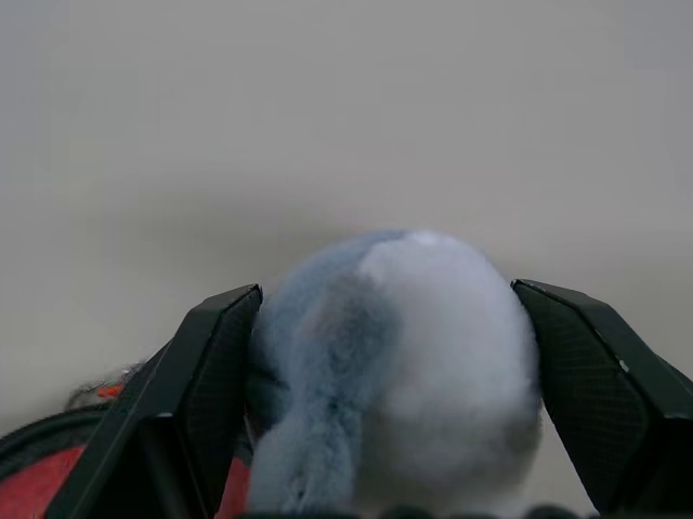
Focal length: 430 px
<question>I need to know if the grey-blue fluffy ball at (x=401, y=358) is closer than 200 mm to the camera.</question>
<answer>yes</answer>
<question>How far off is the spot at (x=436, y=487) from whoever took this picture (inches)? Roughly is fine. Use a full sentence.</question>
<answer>The camera sees the spot at (x=436, y=487) at a depth of 3 in.</answer>
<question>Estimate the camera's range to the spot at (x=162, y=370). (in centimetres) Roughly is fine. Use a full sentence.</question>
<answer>The spot at (x=162, y=370) has a depth from the camera of 6 cm.</answer>
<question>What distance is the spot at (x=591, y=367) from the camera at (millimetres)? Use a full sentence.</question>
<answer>In camera coordinates, the spot at (x=591, y=367) has a depth of 69 mm.</answer>
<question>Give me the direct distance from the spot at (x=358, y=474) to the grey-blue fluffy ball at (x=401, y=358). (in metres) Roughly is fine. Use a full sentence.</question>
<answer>The segment joining the spot at (x=358, y=474) and the grey-blue fluffy ball at (x=401, y=358) has a length of 0.02 m.</answer>
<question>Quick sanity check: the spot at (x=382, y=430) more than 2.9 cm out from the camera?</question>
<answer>yes</answer>
